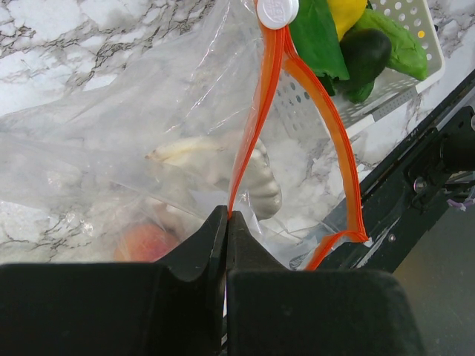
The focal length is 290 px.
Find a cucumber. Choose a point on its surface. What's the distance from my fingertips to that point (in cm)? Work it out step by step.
Where the fingertips would meet: pixel (227, 218), depth ≈ 14.9 cm
Cucumber: pixel (408, 59), depth ≈ 32.9 cm
Forward = object depth - fingertip depth = 32.9 - 14.9 = 18.0 cm
Right of the fingertips ≈ 20.0 cm
Down from the fingertips ≈ -15.8 cm
Total distance = √(forward² + right² + down²) = √(18.0² + 20.0² + (-15.8)²) = 31.2 cm
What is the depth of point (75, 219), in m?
0.279
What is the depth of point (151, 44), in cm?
30.3
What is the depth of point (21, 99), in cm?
26.0
